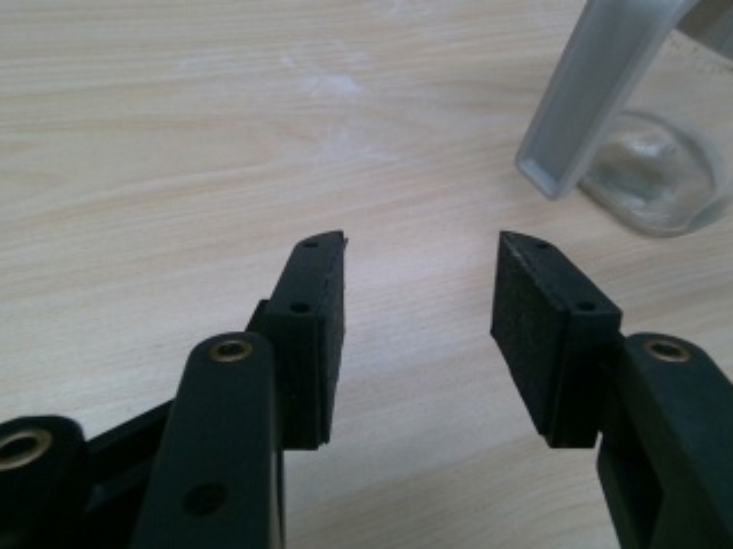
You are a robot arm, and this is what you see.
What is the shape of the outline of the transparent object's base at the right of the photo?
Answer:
Rounded, roughly circular
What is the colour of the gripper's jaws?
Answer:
Black
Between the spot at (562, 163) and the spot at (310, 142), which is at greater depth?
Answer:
the spot at (310, 142)
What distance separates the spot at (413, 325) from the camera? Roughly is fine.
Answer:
0.16 m
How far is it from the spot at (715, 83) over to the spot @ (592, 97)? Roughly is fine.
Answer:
0.04 m
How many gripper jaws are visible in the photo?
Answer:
There are two gripper jaws visible.
